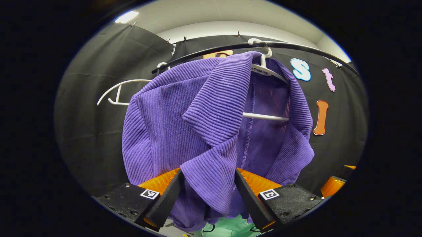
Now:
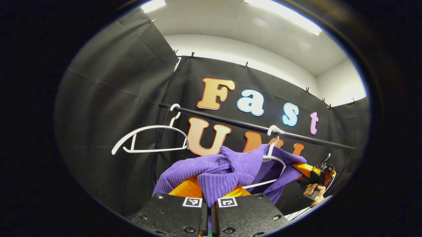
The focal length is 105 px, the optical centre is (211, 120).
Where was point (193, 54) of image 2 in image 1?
[185, 38]
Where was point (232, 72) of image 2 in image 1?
[227, 42]
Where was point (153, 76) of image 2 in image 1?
[152, 63]
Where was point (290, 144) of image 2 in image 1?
[312, 101]
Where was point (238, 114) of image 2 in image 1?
hidden
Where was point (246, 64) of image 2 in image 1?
[238, 33]
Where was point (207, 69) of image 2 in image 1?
[202, 45]
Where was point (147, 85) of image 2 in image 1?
[148, 71]
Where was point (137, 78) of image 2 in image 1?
[137, 66]
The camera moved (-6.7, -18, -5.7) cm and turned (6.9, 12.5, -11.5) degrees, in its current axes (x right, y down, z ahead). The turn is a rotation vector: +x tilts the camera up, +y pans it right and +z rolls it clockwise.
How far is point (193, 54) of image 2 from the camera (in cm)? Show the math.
Match in image 1: (185, 38)
Lens distortion: too large to triangulate
Depth ≈ 92.1 cm
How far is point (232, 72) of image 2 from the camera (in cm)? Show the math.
Match in image 1: (227, 42)
Lens distortion: too large to triangulate
Depth ≈ 85.8 cm
